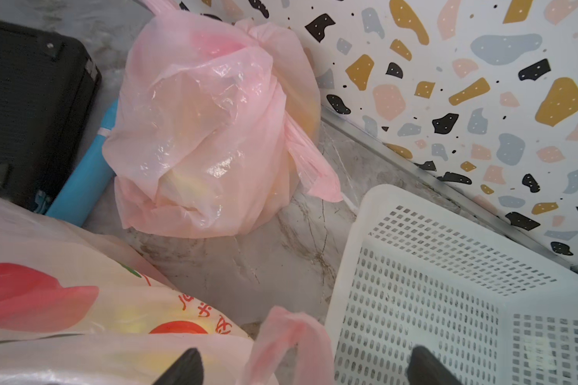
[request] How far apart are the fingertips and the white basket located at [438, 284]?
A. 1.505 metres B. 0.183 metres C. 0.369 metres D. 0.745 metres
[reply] C
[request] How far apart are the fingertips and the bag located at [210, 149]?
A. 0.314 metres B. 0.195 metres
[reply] B
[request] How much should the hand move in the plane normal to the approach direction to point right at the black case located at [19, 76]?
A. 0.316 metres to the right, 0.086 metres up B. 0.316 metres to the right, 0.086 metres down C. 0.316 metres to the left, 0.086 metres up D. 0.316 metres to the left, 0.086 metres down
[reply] C
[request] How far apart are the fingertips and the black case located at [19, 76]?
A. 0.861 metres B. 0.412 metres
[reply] B
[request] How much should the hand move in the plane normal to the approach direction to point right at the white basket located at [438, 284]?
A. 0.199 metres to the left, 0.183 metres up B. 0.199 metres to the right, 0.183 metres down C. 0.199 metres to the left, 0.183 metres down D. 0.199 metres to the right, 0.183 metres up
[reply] B
